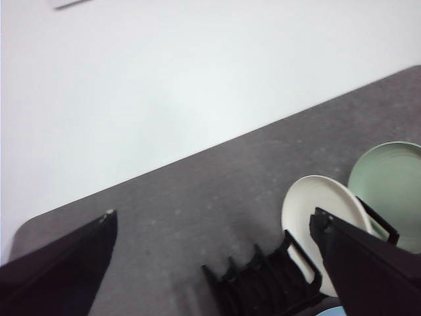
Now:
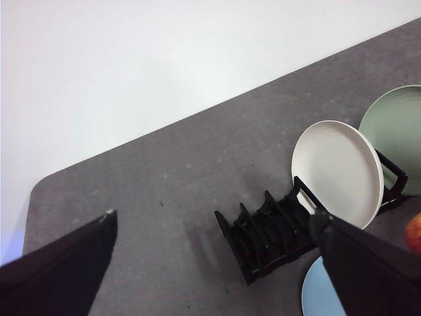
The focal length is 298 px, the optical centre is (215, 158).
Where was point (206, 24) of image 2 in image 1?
[199, 73]
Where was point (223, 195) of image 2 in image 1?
[212, 245]
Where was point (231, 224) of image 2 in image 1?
[219, 278]
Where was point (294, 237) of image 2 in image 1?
[284, 297]
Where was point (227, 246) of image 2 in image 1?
[215, 303]
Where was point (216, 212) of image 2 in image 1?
[203, 266]
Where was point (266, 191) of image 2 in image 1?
[256, 245]
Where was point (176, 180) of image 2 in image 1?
[164, 227]
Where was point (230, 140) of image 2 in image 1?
[221, 186]
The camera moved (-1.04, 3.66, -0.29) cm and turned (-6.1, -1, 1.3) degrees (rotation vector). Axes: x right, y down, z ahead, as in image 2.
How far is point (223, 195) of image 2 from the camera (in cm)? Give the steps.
Match in image 1: (212, 245)
Lens distortion: small
Without the rotation = (212, 245) rotated by (6.1, 1, -1.3) degrees = (219, 211)
Disparity in y = 211 - 195 = 16 px
Pixels from centre = 211 - 158 = 53 px
Depth = (focal length * move down - pixels from centre * move ahead) / disparity = (298 * 3.66 - 53 * (-0.29)) / 16 = (1090.68 - (-15.37)) / 16 = 1106.05 / 16 = 69.1 cm
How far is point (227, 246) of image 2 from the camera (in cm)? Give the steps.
Match in image 1: (215, 303)
Lens distortion: small
Without the rotation = (215, 303) rotated by (6.1, 1, -1.3) degrees = (223, 265)
Disparity in y = 265 - 246 = 19 px
Pixels from centre = 265 - 158 = 107 px
Depth = (focal length * move down - pixels from centre * move ahead) / disparity = (298 * 3.66 - 107 * (-0.29)) / 19 = (1090.68 - (-31.03)) / 19 = 1121.71 / 19 = 59.0 cm
